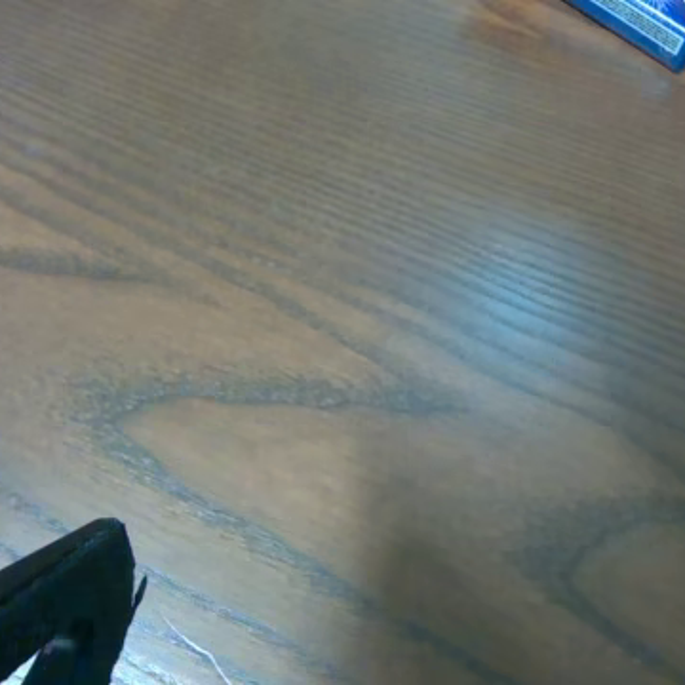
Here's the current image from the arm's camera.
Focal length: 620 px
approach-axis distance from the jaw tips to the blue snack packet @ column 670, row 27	21.6 cm
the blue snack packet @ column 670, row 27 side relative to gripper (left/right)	right
